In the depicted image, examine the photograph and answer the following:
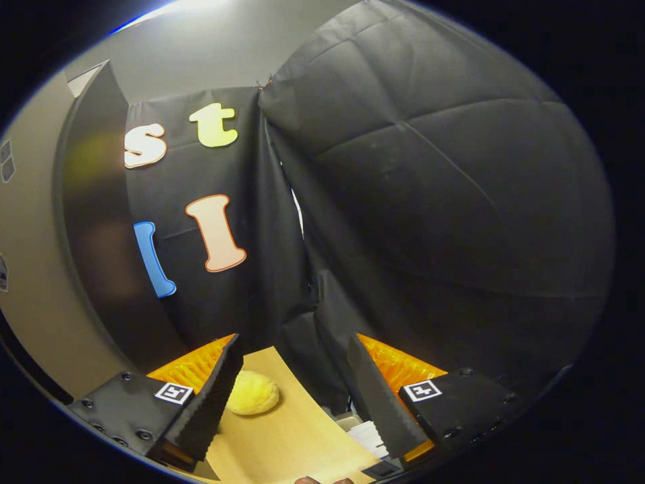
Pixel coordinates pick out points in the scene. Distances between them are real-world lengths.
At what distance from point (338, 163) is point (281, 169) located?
35.7 centimetres

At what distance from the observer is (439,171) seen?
34.4 cm

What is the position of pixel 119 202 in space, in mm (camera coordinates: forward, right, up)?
(321, -449, 108)

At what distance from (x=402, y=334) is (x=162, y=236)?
0.857 m

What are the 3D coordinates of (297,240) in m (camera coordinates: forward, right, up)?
(0.852, -0.096, 0.008)

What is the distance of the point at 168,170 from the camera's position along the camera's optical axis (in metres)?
0.613

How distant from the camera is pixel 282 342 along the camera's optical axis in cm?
85.6

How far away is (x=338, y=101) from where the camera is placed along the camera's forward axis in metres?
0.468

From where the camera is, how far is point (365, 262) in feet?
2.044

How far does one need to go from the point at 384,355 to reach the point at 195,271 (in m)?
0.734

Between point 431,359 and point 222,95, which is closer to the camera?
point 431,359

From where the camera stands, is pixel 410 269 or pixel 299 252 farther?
pixel 299 252

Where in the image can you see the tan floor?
(279, 437)

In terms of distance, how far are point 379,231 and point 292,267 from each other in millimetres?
436

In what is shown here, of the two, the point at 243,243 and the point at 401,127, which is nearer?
the point at 401,127

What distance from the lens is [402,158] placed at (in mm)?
399

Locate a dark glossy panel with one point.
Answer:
(98,234)

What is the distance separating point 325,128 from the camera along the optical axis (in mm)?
542

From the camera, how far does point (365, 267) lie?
0.630 m

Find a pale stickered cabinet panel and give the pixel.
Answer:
(31, 269)
